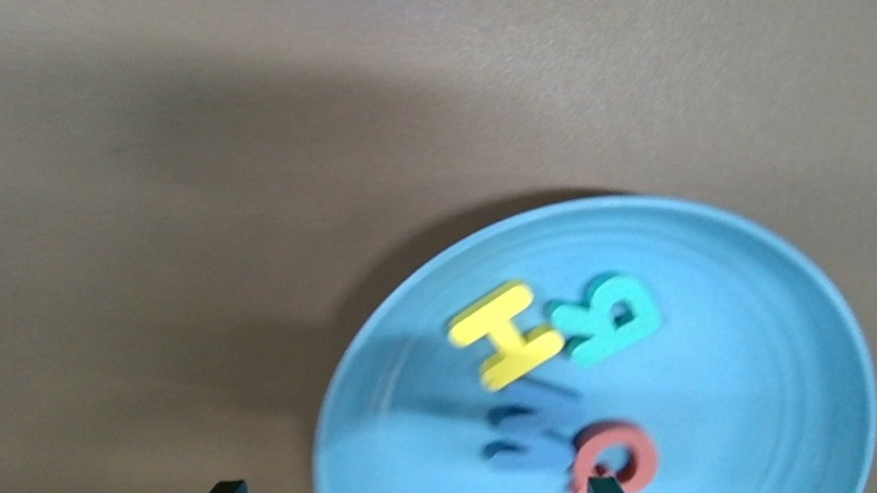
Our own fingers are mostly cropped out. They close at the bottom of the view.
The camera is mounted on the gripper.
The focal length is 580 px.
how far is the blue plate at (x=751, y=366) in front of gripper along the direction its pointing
Around 4.9 cm.
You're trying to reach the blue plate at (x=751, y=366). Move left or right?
Right.
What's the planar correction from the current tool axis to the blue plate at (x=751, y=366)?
12.0 cm to the right, 2.1 cm up.
